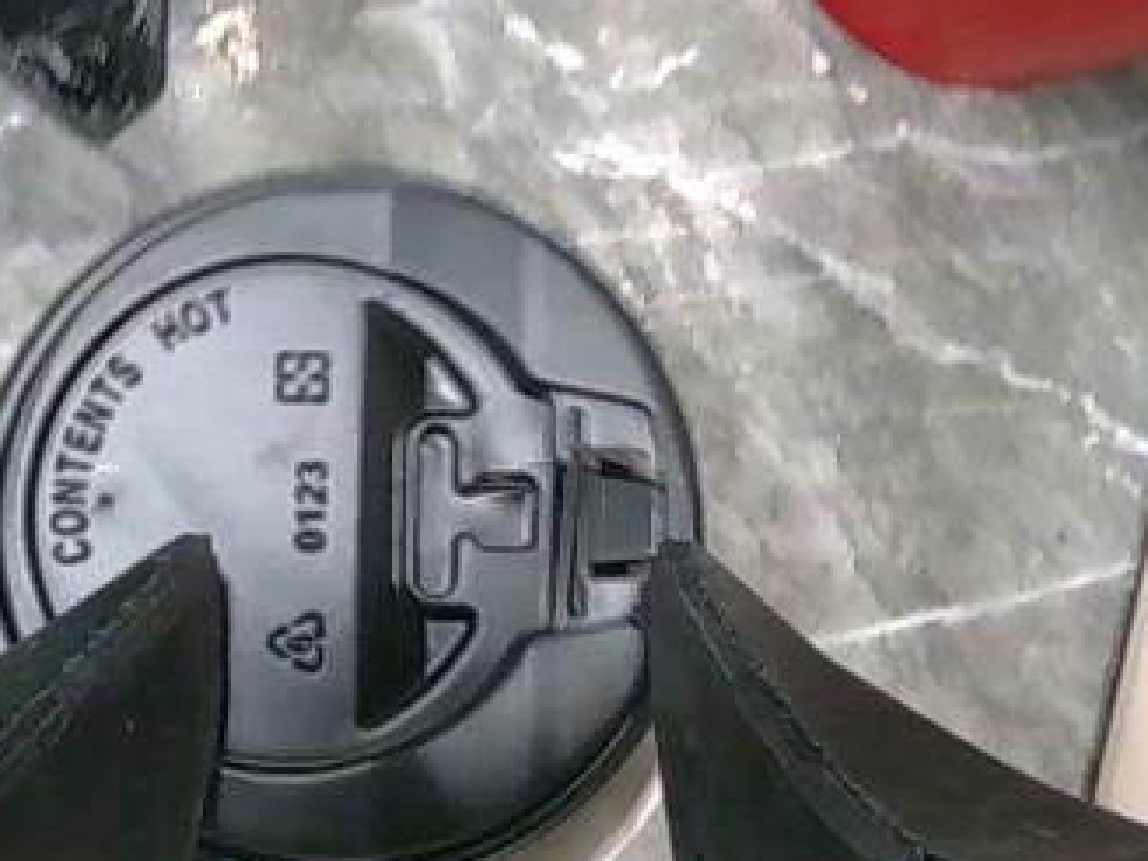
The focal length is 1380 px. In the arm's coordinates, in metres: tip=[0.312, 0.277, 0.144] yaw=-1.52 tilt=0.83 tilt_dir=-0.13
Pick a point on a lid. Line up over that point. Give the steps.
Lid: at (358, 379)
Spot straight below the gripper: (431, 567)
Offset right in the picture ≈ -0.008 m
Offset up in the picture ≈ 0.020 m
Picture right, in the arm's axes = (cos(yaw), sin(yaw)) = (cos(-1.52), sin(-1.52)) = (0.051, -0.999)
Picture up, in the arm's axes = (-sin(yaw), cos(yaw)) = (0.999, 0.051)
Move = offset right · picture right + offset up · picture up = -0.008 · (0.051, -0.999) + 0.020 · (0.999, 0.051) = (0.020, 0.009) m
New position = tip + move = (0.312, 0.277) + (0.020, 0.009) = (0.332, 0.286) m
Length of the move = √(0.020² + 0.009²) = 0.022 m
Already lined up (within 0.02 m)? 0.022 ≥ 0.02, so no
